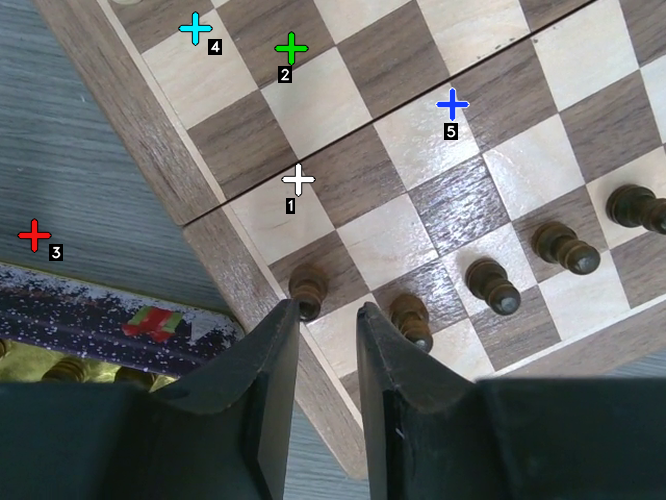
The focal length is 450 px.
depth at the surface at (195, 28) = 6 inches.
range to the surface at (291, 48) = 6 inches.
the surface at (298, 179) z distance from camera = 7 inches.
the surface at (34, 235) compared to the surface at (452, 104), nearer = The surface at (452, 104).
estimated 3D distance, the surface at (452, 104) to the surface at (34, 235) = 7 inches.
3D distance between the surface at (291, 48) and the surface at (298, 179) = 2 inches.
